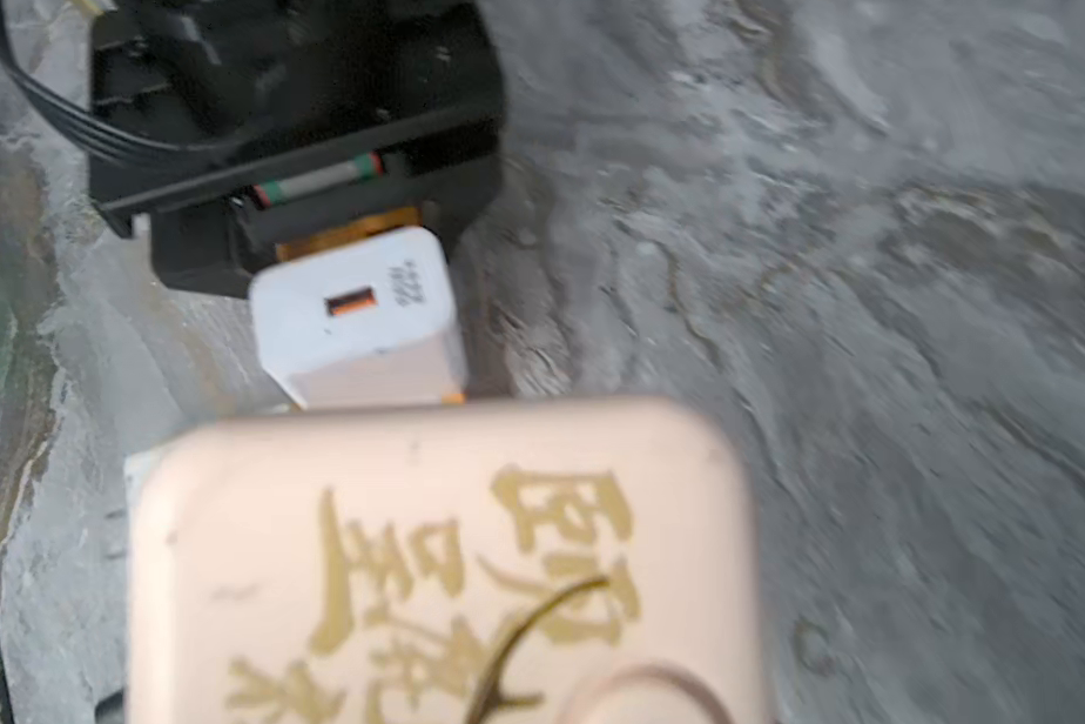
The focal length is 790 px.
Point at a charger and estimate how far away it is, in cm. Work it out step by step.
Location: (357, 315)
Edges: (254, 342), (457, 308)
Apparent size = sqrt((457 - 254)**2 + (342 - 308)**2) = 206 px
Actual size ~ 5.0 cm
Distance = focal length * actual size / apparent size = 790 * 5.0 / 206 = 19.2 cm
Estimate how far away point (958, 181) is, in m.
0.265
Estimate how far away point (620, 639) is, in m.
0.065
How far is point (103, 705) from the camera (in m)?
0.251
